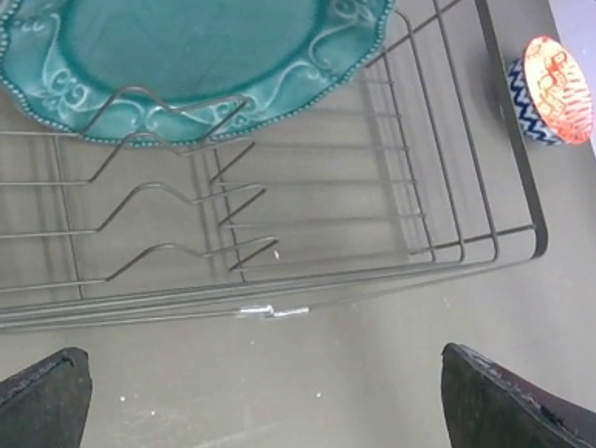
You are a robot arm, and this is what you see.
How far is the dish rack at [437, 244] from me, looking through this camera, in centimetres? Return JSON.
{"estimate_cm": 55.9}
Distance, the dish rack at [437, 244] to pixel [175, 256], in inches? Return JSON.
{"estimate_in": 10.3}
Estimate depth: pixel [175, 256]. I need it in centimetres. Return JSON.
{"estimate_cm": 39.8}
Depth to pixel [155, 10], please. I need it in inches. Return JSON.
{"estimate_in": 11.9}
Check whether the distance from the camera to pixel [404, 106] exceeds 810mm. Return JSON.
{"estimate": false}
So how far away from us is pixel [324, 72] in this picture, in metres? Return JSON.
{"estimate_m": 0.375}
